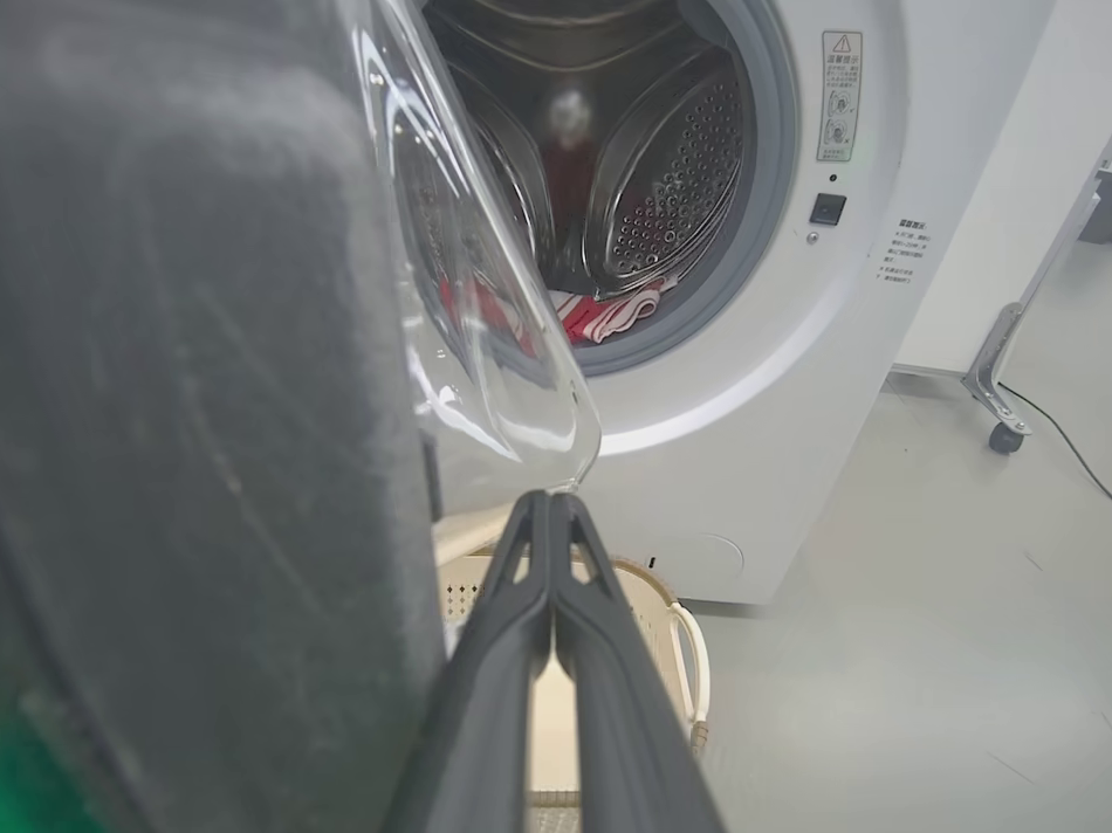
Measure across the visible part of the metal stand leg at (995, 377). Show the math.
Real span ~ 24.0 cm
Edge pixels: (992, 328), (1000, 452)
Span in the image = sqrt((1000 - 992)**2 + (452 - 328)**2) = 124 px
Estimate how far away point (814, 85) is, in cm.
37.2
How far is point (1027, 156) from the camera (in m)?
0.868
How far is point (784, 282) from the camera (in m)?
0.455
